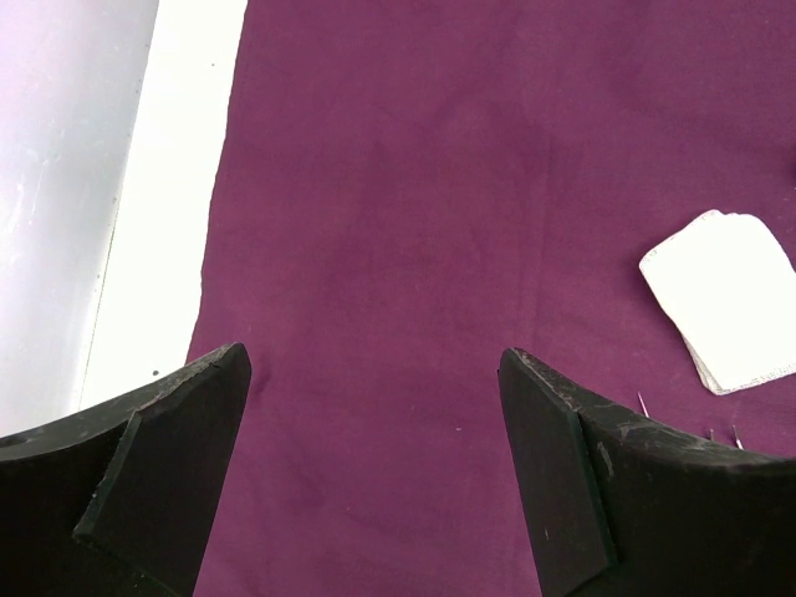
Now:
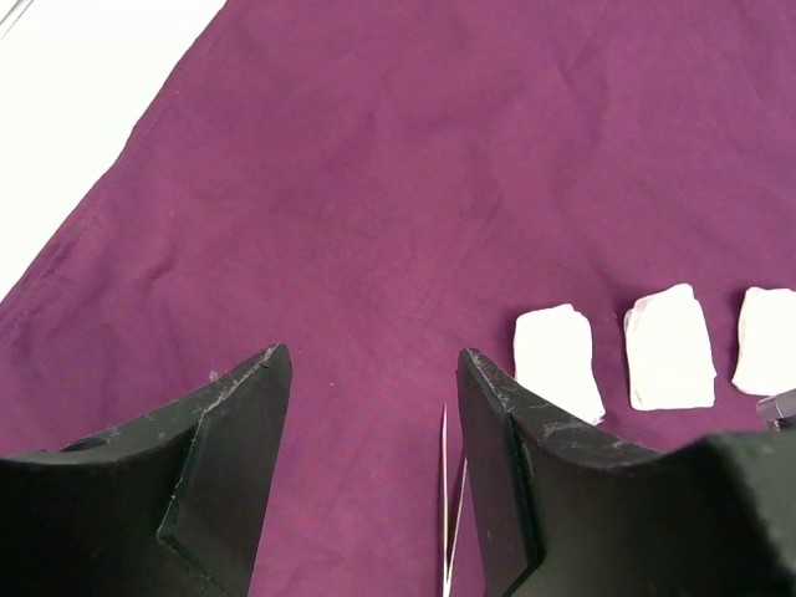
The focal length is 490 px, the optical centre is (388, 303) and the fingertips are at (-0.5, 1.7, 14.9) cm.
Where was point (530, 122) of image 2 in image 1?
[549, 40]
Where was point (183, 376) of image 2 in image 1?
[317, 473]
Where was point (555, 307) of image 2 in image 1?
[691, 224]
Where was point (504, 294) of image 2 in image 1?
[614, 241]
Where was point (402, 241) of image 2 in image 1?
[465, 246]
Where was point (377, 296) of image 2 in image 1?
[465, 315]
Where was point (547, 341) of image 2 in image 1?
[695, 269]
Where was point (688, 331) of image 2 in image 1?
out of view
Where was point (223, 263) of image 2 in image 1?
[308, 351]
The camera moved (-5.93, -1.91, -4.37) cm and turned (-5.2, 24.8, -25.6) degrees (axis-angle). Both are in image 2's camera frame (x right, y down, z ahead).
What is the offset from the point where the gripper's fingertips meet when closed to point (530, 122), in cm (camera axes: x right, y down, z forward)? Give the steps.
Match in image 1: (549, 40)
Lens distortion: small
Corrected for the turn = (549, 40) rotated by (5.2, -24.8, 25.6) degrees = (442, 55)
Parallax in x = 442 - 530 = -88 px
Pixels from centre = 442 - 388 = 54 px
Depth = (focal length × move right - pixels from centre × move ahead) / parallax = (490 × (-5.93) - 54 × (-4.37)) / (-88) = (-2905.7 - (-235.98)) / (-88) = -2669.72 / (-88) = 30.3 cm
Right of the camera = (x - centre x) × depth / focal length = (530 - 388) × 30.3 / 490 = 8.8 cm
Down from the camera = (y - centre y) × depth / focal length = (122 - 303) × 30.3 / 490 = -11.2 cm
Offset = (right, down, depth) - fingertips = (8.8, -11.2, 30.3) - (-0.5, 1.7, 14.9) = (9.3, -12.9, 15.4) cm
If I closed now, would that point be between the fingertips? no
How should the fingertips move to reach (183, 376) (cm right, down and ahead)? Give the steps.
Match in image 1: (317, 473)
Lens distortion: small
Corrected for the turn = (317, 473) rotated by (5.2, -24.8, 25.6) degrees = (7, 347)
Parallax in x = 7 - 183 = -176 px
Pixels from centre = 7 - 388 = -381 px
Depth = (focal length × move right - pixels from centre × move ahead) / parallax = (490 × (-5.93) - (-381) × (-4.37)) / (-176) = (-2905.7 - 1664.97) / (-176) = -4570.67 / (-176) = 26.0 cm
Right of the camera = (x - centre x) × depth / focal length = (183 - 388) × 26.0 / 490 = -10.9 cm
Down from the camera = (y - centre y) × depth / focal length = (376 - 303) × 26.0 / 490 = 3.9 cm
Offset = (right, down, depth) - fingertips = (-10.9, 3.9, 26.0) - (-0.5, 1.7, 14.9) = (-10.4, 2.2, 11.1) cm
If I closed now, would that point be between the fingertips? no
